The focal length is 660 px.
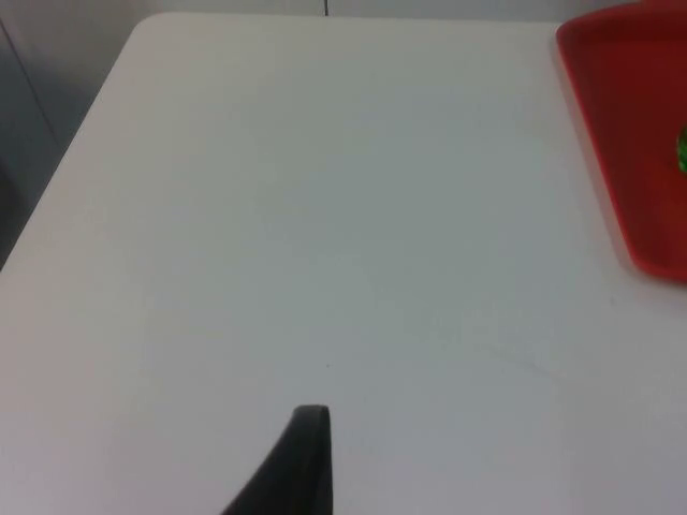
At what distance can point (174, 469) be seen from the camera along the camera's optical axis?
15.81 inches

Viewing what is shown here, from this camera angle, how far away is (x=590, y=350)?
452mm

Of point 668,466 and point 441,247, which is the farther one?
point 441,247

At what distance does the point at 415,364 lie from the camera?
0.447 meters

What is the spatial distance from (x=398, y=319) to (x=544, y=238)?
0.462 ft

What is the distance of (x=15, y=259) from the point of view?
0.516m

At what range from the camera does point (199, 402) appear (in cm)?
43.0

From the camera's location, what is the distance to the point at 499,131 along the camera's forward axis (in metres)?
0.608

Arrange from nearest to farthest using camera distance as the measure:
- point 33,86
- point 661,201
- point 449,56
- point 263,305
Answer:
1. point 263,305
2. point 661,201
3. point 449,56
4. point 33,86

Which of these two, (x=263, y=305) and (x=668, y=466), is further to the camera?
(x=263, y=305)

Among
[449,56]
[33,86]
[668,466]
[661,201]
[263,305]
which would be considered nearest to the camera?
[668,466]

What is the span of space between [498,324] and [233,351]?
0.614 ft

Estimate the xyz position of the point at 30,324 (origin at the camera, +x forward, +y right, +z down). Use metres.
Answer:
(0.474, -0.226, 0.039)

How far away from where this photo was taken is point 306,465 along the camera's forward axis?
9.1cm

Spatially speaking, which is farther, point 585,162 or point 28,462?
point 585,162

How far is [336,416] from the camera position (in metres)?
0.422

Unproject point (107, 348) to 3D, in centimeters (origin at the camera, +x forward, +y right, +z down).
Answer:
(46.0, -16.6, 5.5)

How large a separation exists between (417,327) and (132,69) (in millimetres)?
427

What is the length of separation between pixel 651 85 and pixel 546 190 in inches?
7.68

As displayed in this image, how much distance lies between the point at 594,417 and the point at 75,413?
33.1 cm

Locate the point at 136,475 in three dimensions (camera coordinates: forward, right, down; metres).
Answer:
(0.399, -0.127, 0.124)

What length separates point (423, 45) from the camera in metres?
0.703

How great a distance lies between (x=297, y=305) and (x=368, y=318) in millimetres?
53
